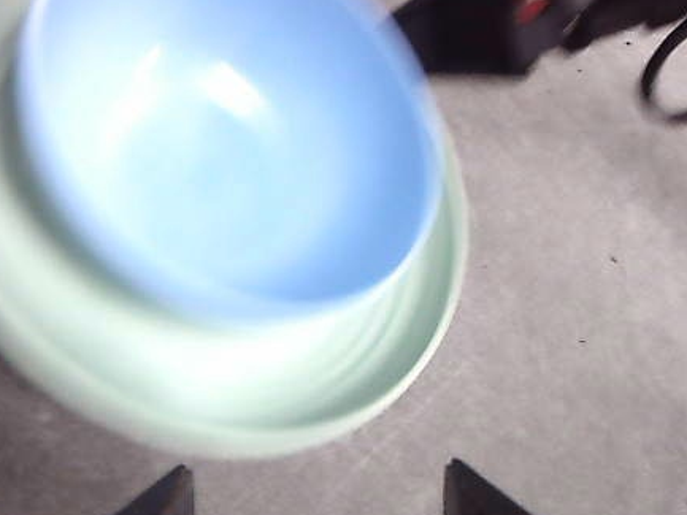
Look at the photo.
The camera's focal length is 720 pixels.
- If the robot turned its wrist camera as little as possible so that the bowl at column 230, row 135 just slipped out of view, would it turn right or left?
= right
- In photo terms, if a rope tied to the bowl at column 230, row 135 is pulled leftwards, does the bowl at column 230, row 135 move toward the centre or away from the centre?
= away from the centre
